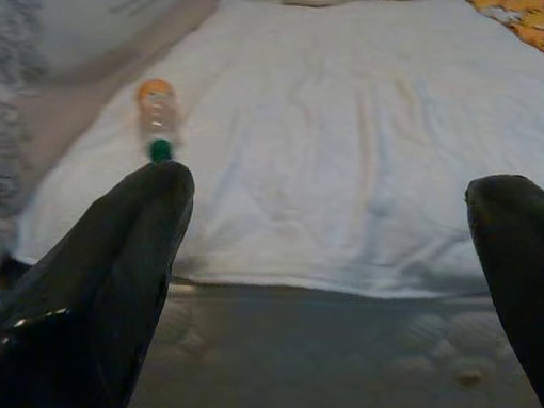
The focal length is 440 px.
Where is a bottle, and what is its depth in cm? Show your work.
Pixel: (157, 104)
Edge pixels: (140, 121), (177, 118)
Size in pixels = √((177 − 140)² + (121 − 118)²) = 37 px
Real size ≈ 4.8 cm
Distance = focal length × real size / size in pixels = 440 × 4.8 / 37 = 57.1 cm
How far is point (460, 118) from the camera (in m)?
0.606
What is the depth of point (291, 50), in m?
0.908
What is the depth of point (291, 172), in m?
0.511
